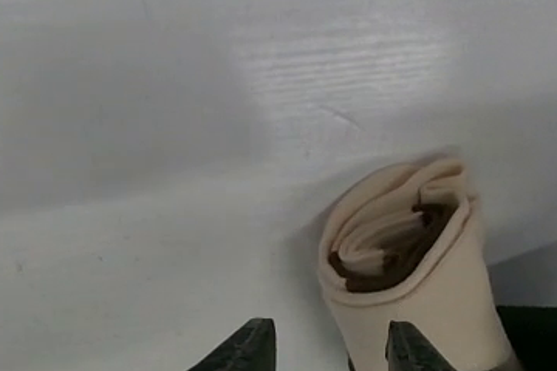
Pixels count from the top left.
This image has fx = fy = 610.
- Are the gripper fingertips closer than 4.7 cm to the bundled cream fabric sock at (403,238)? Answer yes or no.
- no
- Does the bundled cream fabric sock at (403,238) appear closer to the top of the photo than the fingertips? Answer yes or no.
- yes
